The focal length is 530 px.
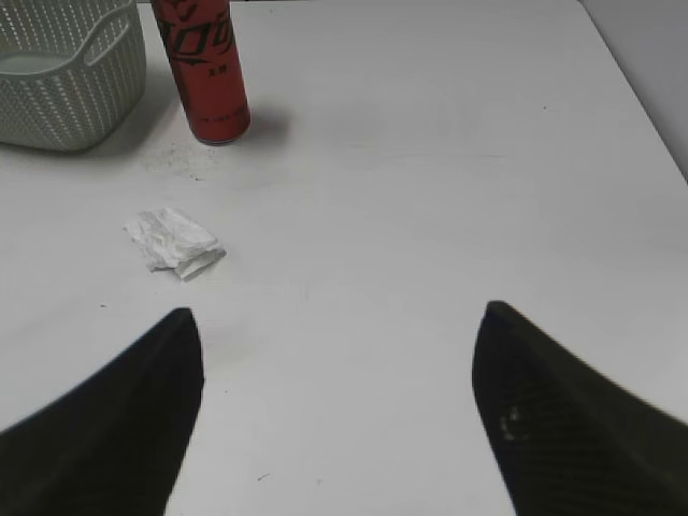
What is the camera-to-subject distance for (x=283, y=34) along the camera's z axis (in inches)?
22.00

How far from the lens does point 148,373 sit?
0.091 m

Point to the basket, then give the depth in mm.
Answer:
(65, 75), 385 mm

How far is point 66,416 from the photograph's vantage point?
77mm

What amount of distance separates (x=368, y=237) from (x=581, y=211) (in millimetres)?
162

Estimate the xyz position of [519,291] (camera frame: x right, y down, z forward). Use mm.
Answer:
(117, 36, 357)

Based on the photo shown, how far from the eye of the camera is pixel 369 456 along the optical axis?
0.294 m

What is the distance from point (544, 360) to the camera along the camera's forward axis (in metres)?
0.092

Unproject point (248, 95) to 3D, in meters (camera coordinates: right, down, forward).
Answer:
(-0.092, -0.135, 0.497)

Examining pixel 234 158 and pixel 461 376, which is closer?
pixel 461 376

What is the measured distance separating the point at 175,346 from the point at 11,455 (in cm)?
3.7

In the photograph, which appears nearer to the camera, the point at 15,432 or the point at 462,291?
the point at 15,432

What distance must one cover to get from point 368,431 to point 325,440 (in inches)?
0.98

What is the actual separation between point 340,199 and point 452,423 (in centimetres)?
18.7

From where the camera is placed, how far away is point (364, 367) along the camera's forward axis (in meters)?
0.327

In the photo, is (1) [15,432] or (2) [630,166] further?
(2) [630,166]

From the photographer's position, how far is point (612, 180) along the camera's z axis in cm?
41.9

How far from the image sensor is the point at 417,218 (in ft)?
1.312
